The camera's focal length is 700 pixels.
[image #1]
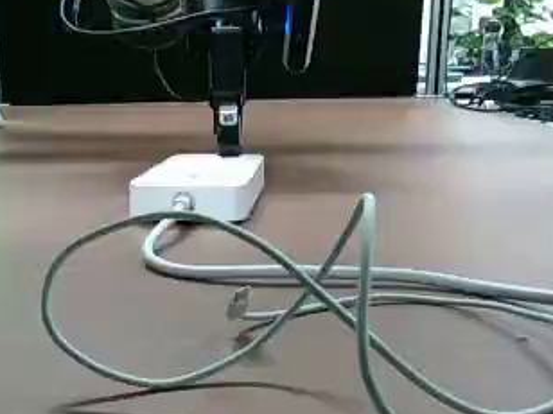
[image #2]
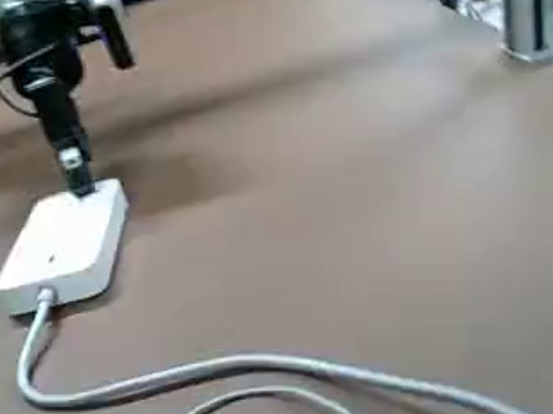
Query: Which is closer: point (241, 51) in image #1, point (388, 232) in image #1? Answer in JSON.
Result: {"answer": "point (388, 232) in image #1"}
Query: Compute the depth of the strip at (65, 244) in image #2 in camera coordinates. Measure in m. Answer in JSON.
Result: {"answer_m": 0.567}
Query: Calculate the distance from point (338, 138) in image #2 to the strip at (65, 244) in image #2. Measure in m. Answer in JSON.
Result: {"answer_m": 0.288}
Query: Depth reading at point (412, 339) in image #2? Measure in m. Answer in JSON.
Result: {"answer_m": 0.407}
